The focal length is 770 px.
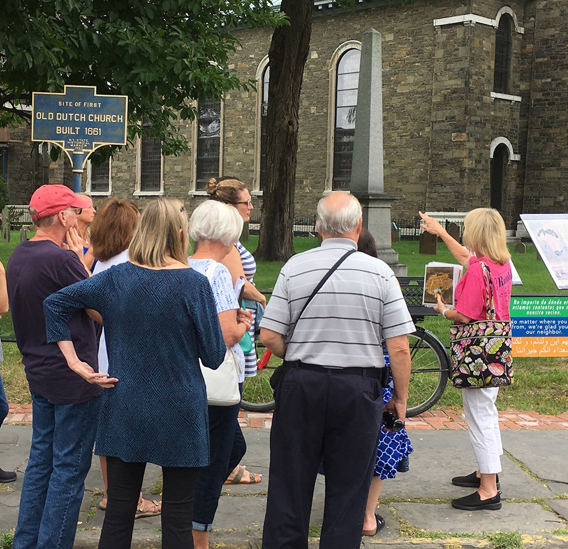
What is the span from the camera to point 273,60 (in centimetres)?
1734

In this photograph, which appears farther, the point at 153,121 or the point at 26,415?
the point at 153,121

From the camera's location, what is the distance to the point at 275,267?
16.2 m

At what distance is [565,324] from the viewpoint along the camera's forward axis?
800 centimetres

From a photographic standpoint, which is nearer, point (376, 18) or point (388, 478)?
point (388, 478)

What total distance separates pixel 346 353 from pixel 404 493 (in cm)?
195

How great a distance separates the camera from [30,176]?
41.0 metres

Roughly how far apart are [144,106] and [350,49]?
69.5ft

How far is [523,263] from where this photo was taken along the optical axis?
18453mm

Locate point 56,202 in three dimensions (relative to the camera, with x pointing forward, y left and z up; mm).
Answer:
(3758, 1104, 349)

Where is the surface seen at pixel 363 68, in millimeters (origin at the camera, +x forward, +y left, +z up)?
(13062, -1335, 3481)

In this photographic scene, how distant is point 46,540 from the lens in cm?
356

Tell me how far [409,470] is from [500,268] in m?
1.60

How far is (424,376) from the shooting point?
7047 mm

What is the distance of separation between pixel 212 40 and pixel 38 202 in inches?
338

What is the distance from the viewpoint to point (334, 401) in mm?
3434

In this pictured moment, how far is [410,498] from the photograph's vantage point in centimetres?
493

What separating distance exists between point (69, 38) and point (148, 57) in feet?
3.24

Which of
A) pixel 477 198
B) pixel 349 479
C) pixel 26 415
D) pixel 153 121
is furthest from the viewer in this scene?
pixel 477 198

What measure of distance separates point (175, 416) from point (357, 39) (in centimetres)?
2908

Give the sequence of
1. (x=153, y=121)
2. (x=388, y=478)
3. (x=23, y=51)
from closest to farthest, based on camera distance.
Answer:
(x=388, y=478)
(x=23, y=51)
(x=153, y=121)

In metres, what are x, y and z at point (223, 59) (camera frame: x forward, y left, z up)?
(11.98, 0.93, 3.33)

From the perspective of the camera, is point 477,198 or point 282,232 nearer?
point 282,232
